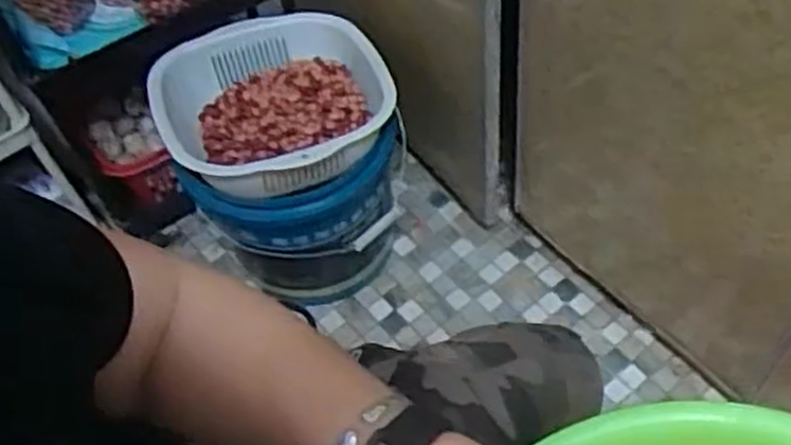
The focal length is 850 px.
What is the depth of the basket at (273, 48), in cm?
101.9
